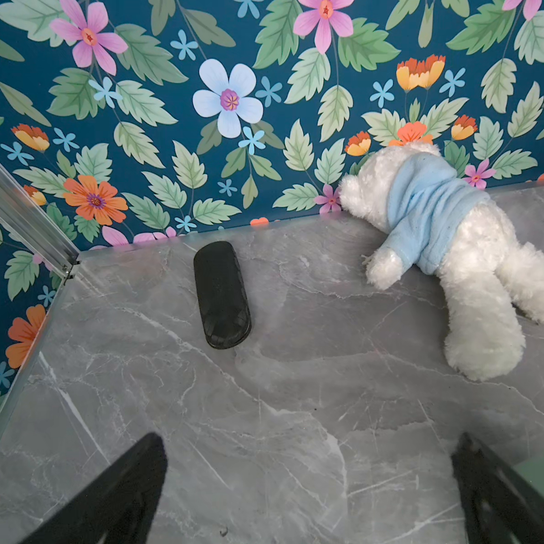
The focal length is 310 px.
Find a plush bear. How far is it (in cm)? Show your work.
Pixel: (445, 224)
Edge pixels: (364, 164), (517, 321)
Apparent span = √((517 - 364)² + (321 - 164)²) = 219 px
Physical span ≈ 25.1 cm
Depth = focal length · physical span / apparent span = 310 · 25.1 / 219 = 35.5 cm
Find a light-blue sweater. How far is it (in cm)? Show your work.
Pixel: (430, 201)
Edge pixels: (394, 250), (455, 169)
Apparent span = √((455 - 394)² + (250 - 169)²) = 101 px
Physical span ≈ 11.5 cm
Depth = focal length · physical span / apparent span = 310 · 11.5 / 101 = 35.3 cm
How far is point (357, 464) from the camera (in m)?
0.296
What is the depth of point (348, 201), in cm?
42.0
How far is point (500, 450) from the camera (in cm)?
29.1
